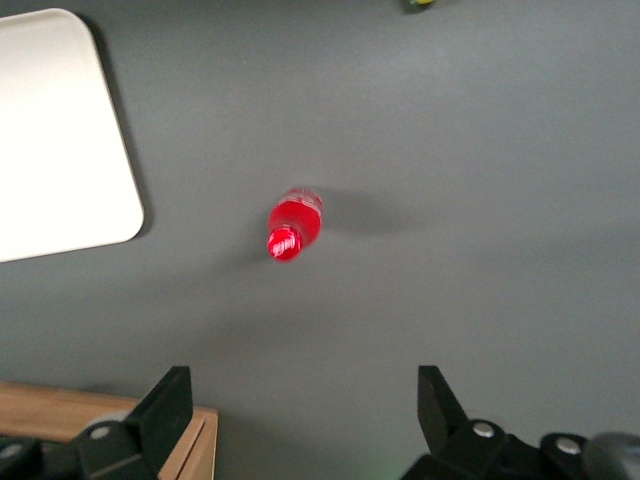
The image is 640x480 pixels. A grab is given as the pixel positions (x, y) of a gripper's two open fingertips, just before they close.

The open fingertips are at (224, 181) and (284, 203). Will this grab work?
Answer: No

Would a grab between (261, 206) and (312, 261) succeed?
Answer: Yes

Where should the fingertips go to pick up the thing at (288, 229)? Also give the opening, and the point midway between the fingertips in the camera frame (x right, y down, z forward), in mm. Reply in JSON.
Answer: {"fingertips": [[259, 219], [317, 239]], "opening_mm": 52, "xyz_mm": [-31, -9, 329]}

